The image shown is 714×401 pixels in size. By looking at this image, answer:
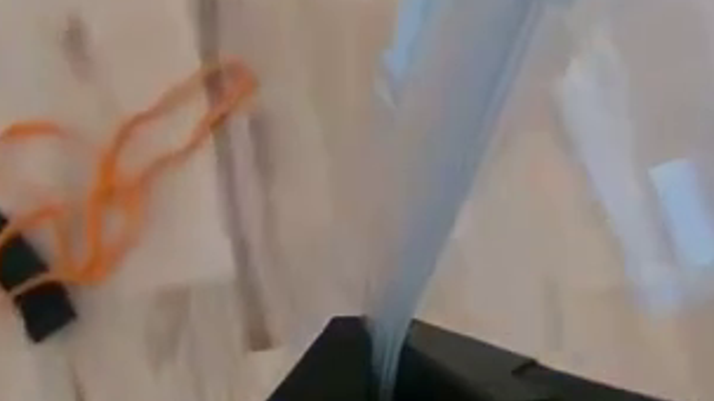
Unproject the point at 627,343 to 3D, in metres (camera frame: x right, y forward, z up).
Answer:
(0.109, 0.320, -0.058)

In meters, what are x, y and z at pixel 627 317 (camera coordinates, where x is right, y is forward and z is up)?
(0.110, 0.321, -0.048)

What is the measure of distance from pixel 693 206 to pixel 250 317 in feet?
0.625

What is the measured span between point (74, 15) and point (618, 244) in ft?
0.809

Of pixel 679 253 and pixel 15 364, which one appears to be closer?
pixel 15 364

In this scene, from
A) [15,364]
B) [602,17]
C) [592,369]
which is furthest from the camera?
[602,17]

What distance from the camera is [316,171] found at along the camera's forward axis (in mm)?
315

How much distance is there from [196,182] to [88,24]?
82 millimetres

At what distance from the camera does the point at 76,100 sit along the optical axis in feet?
1.008

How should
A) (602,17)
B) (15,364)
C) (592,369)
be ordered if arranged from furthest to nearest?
(602,17) > (592,369) > (15,364)

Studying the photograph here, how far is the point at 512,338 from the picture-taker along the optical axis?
1.031 ft

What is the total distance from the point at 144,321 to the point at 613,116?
0.213 meters

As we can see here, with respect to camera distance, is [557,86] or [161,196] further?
[557,86]

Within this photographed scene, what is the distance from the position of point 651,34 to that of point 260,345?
21.3 cm

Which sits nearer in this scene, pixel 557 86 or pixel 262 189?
pixel 262 189

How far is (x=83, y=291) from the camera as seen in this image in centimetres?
29.6

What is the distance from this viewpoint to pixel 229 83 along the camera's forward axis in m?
0.316

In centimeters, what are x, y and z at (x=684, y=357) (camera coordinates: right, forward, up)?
(13.3, 32.1, -6.4)

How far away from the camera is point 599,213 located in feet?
1.070

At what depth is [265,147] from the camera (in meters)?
0.314

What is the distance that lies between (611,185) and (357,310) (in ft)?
0.391

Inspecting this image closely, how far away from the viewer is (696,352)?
322 millimetres

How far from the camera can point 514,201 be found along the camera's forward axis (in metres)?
0.323
